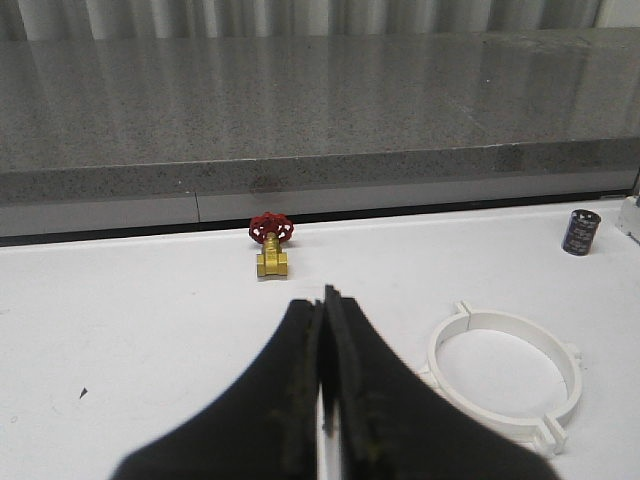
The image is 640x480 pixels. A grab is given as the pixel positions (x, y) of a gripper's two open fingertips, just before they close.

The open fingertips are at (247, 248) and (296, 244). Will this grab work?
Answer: Yes

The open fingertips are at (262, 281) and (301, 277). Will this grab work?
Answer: No

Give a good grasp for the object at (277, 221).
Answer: [[253, 253], [290, 251]]

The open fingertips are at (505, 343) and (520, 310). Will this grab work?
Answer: Yes

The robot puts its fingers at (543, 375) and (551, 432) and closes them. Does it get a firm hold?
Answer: No

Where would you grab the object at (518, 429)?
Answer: [[548, 394], [590, 415]]

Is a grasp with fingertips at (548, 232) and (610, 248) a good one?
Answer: Yes

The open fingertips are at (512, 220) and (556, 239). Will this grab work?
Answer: No

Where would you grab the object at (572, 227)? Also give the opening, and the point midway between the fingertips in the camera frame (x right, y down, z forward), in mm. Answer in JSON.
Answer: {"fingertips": [[547, 227], [612, 249]], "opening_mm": 69, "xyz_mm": [292, 23, 560]}

